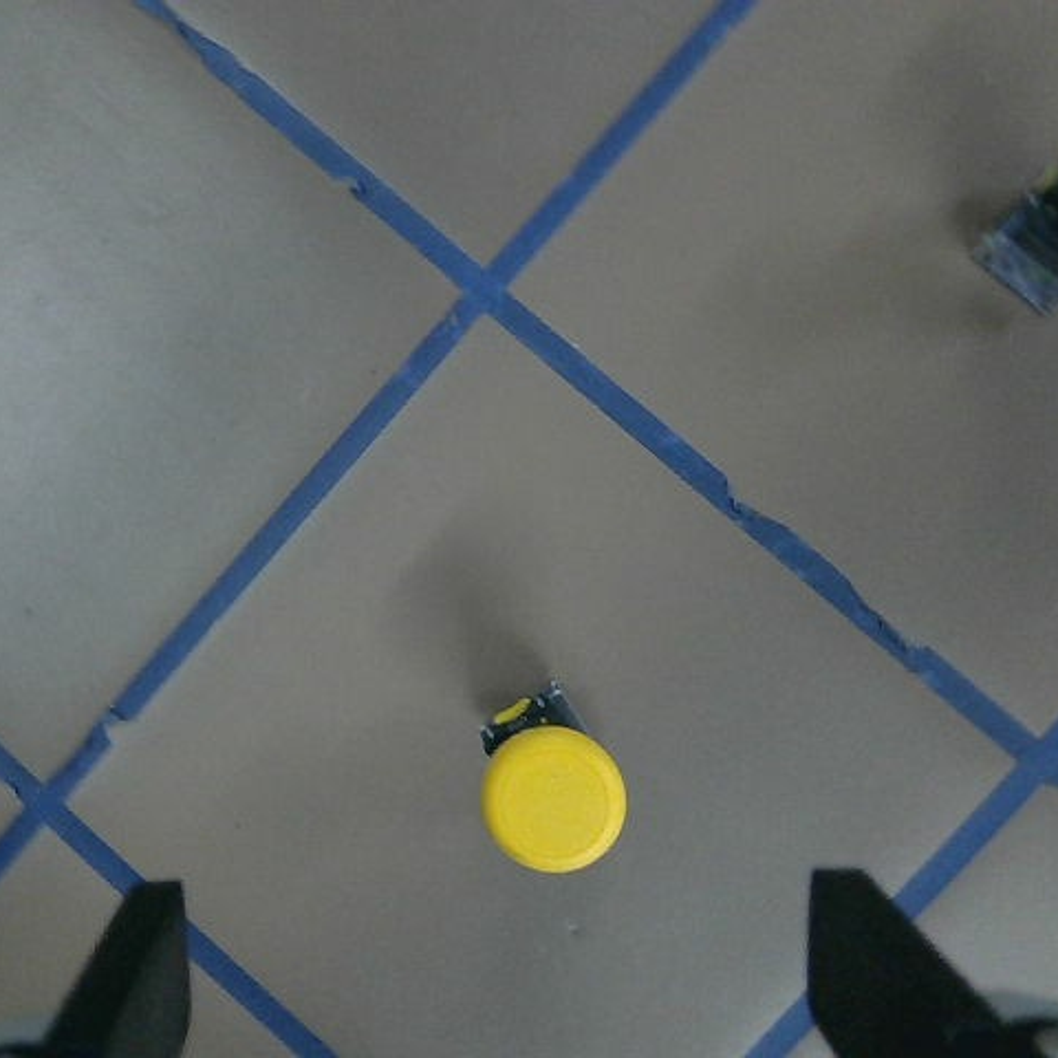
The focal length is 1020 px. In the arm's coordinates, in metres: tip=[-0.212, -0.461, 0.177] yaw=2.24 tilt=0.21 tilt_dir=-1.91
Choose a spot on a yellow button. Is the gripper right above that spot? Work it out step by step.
Yellow button: at (554, 787)
Spot straight below the gripper: (510, 783)
Error right in the image: about 0.012 m
Error up in the image: about -0.001 m
Image right, in the arm's axes = (cos(yaw), sin(yaw)) = (cos(2.24), sin(2.24)) = (-0.620, 0.784)
Image up, in the arm's axes = (-sin(yaw), cos(yaw)) = (-0.784, -0.620)
Move = error right * image right + error up * image up = 0.012 * (-0.620, 0.784) + (-0.001) * (-0.784, -0.620) = (-0.007, 0.010) m
New position = tip + move = (-0.212, -0.461) + (-0.007, 0.010) = (-0.219, -0.451) m
Distance to move = sqrt((-0.007)^2 + 0.010^2) = 0.012 m
Lined up (within 0.02 m)? 0.012 < 0.02, so yes
